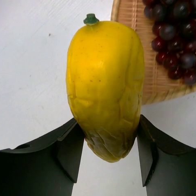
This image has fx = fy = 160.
| the elongated yellow plastic mango seen at (105, 78) distance from fingertips | 7 cm |
